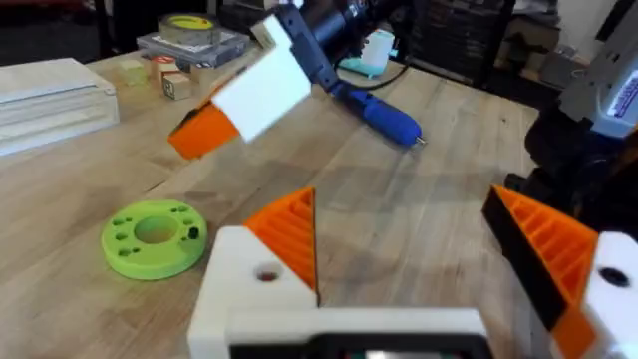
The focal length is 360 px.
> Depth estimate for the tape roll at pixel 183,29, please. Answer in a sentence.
The camera sees the tape roll at pixel 183,29 at a depth of 656 mm.
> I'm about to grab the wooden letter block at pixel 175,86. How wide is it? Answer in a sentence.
Measured across, the wooden letter block at pixel 175,86 comes to 42 mm.
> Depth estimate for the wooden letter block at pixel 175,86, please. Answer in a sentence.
Judging by eye, the wooden letter block at pixel 175,86 is 555 mm from the camera.
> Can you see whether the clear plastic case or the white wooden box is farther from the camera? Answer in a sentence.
In this photo, of the clear plastic case and the white wooden box, the more distant one is the clear plastic case.
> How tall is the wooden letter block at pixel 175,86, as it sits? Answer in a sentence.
In this pose, the height of the wooden letter block at pixel 175,86 is 32 mm.
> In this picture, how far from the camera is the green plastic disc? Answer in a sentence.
The green plastic disc lies at roughly 345 mm from the camera.
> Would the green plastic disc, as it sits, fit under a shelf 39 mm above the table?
Yes
